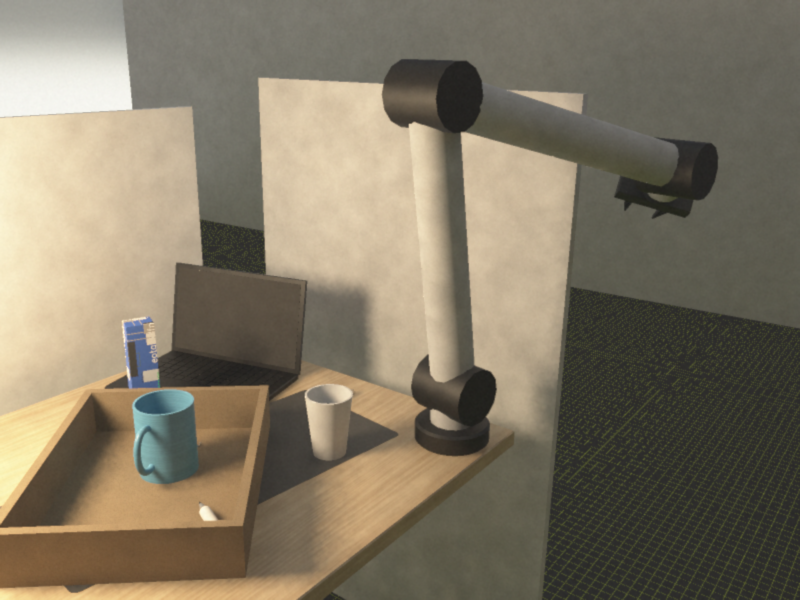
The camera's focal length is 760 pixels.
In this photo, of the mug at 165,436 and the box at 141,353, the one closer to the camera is the mug.
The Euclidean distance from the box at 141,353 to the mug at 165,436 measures 0.23 m.
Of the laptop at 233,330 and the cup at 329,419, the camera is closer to the cup.
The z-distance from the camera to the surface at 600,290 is 4.42 m.
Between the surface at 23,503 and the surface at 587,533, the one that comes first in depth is the surface at 23,503.
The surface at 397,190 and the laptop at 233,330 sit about 0.43 m from each other.
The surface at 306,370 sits 1.54 m from the camera.
